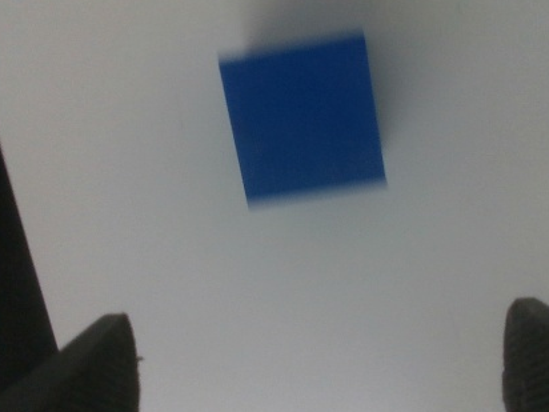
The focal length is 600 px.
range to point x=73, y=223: 27.5 cm
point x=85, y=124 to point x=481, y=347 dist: 19.7 cm
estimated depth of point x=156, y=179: 26.4 cm
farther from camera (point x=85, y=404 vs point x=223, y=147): point x=223, y=147
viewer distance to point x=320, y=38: 24.1 cm
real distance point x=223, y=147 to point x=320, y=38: 6.1 cm
